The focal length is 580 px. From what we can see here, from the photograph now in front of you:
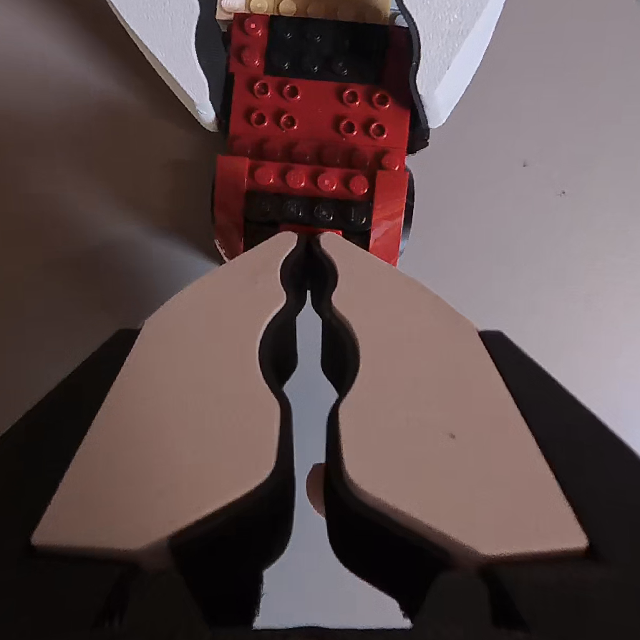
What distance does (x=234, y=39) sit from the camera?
0.149m

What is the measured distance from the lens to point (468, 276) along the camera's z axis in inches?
7.16

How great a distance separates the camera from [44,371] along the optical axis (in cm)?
18.9

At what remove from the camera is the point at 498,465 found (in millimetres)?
75

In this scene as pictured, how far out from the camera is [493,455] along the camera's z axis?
76 mm

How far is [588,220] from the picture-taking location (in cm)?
17.9

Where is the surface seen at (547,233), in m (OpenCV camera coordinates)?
(0.070, -0.028, 0.179)

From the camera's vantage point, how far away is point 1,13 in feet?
0.569

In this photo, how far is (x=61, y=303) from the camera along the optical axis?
0.186m

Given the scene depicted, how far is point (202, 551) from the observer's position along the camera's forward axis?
68 millimetres
